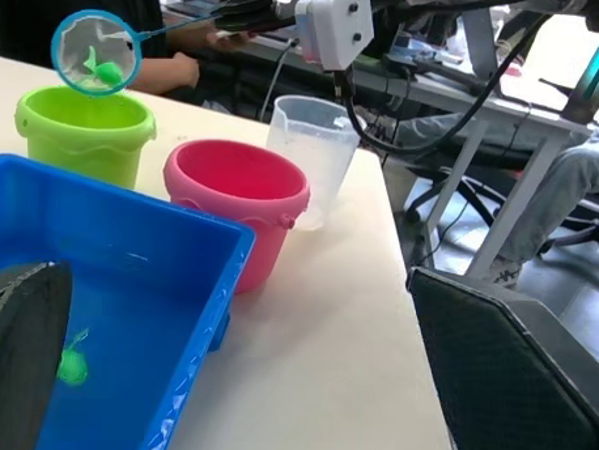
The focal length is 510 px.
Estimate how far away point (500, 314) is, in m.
0.070
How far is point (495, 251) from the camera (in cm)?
129.0
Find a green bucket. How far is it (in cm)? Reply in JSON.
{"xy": [86, 135], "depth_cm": 36.3}
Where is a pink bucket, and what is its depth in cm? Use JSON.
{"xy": [246, 173], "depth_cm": 39.7}
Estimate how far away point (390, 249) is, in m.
0.491
